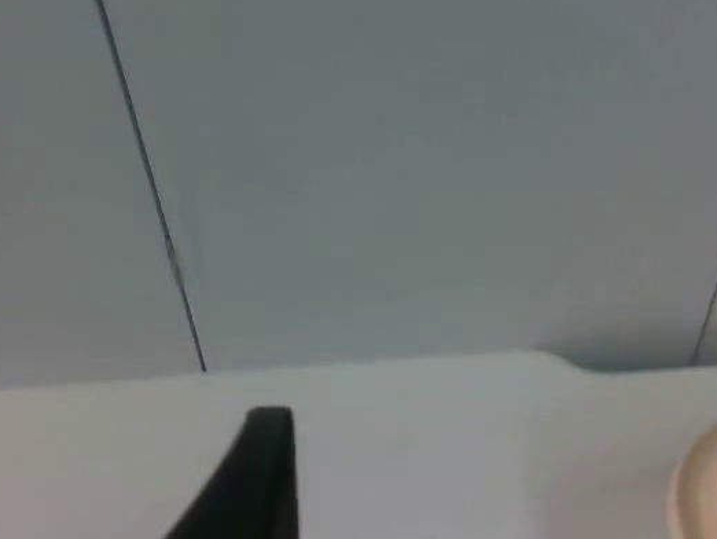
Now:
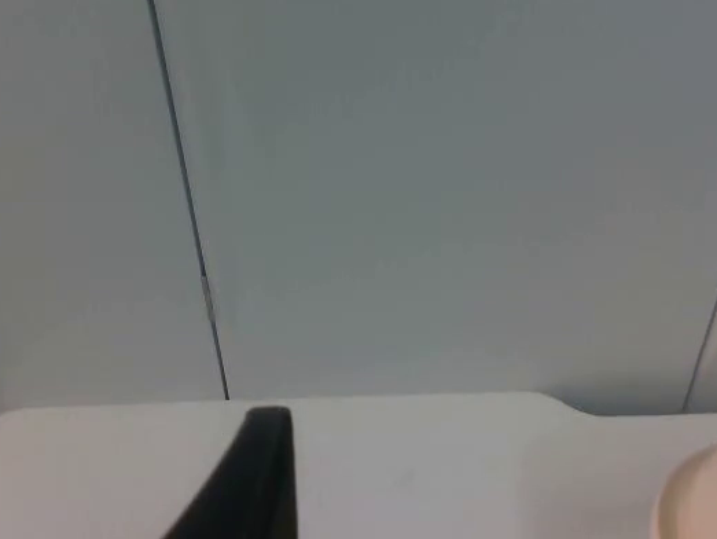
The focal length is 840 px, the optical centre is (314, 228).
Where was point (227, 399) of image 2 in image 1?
[204, 371]
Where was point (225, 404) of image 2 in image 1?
[205, 379]
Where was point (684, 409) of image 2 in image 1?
[695, 361]
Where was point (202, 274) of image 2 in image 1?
[166, 239]
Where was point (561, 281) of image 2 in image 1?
[562, 231]
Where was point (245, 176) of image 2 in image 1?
[206, 129]
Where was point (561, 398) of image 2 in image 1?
[563, 354]
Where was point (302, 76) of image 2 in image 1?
[264, 10]
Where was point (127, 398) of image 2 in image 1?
[95, 373]
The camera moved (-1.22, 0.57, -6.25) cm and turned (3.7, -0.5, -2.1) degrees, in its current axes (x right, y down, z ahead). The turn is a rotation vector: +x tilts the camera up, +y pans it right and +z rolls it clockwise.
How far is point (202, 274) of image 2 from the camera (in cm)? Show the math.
Match in image 1: (166, 239)
Lens distortion: small
Without the rotation = (166, 239) rotated by (-3.7, 0.5, 2.1) degrees = (172, 288)
Shift in x = 172 − 202 = -30 px
Pixels from centre = 172 − 314 = -142 px
Depth = (focal length × move right − pixels from centre × move ahead) ÷ shift = (840 × (-1.22) − (-142) × (-6.25)) ÷ (-30) = (-1024.8 − 887.5) ÷ (-30) = -1912.3 ÷ (-30) = 63.7 cm
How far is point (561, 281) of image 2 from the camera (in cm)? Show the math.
Match in image 1: (562, 231)
Lens distortion: small
Without the rotation = (562, 231) rotated by (-3.7, 0.5, 2.1) degrees = (569, 295)
Shift in y = 295 − 281 = 14 px
Pixels from centre = 295 − 228 = 67 px
Depth = (focal length × move down − pixels from centre × move ahead) ÷ shift = (840 × 0.57 − 67 × (-6.25)) ÷ 14 = (478.8 − (-418.75)) ÷ 14 = 897.55 ÷ 14 = 64.1 cm
